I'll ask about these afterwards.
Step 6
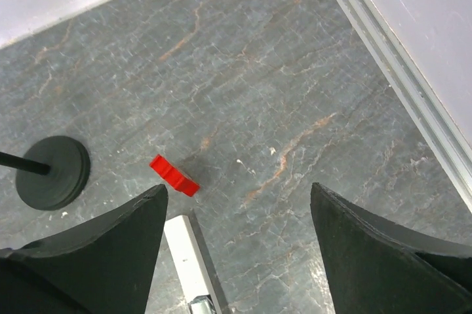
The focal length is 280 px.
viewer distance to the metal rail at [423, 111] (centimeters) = 37.0
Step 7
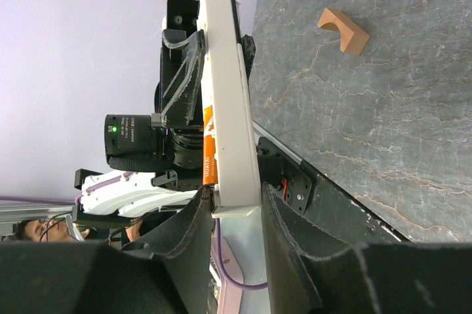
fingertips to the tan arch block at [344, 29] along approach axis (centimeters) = 24.8
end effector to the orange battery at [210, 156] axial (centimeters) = 1.4
